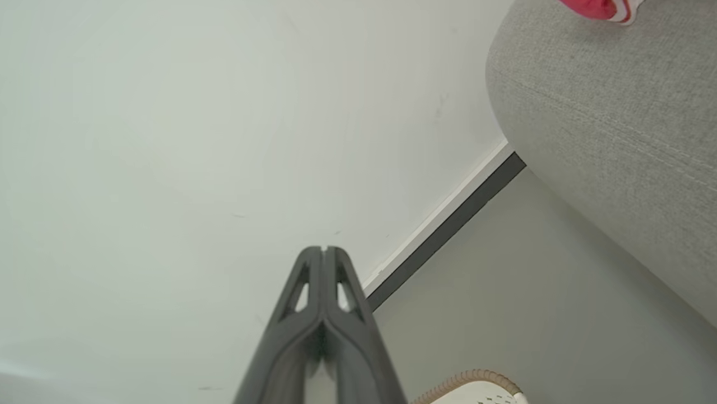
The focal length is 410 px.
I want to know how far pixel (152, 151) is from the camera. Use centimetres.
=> Depth: 64.5 cm.
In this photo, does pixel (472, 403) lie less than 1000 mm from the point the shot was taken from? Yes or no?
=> Yes
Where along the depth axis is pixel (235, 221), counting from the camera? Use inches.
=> Close to 28.7 in.
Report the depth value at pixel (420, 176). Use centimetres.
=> 74.3 cm or so.
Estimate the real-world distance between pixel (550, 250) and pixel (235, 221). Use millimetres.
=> ~530 mm
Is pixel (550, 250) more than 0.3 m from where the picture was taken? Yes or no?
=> Yes
